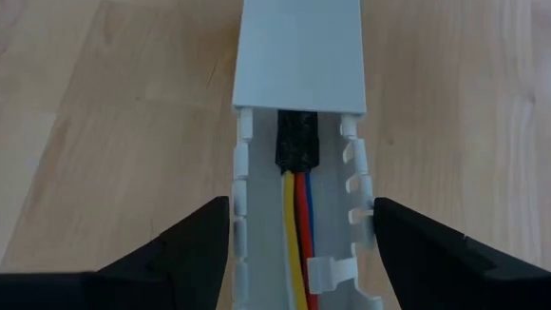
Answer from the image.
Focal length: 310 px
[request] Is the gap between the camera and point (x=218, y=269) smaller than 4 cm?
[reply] nope
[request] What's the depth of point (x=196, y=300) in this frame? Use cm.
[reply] 7.0
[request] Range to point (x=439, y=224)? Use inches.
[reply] 3.2
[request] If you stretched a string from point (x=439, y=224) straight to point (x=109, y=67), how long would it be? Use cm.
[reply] 17.6
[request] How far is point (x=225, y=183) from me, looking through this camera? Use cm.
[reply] 15.7
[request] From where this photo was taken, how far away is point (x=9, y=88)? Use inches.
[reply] 6.5
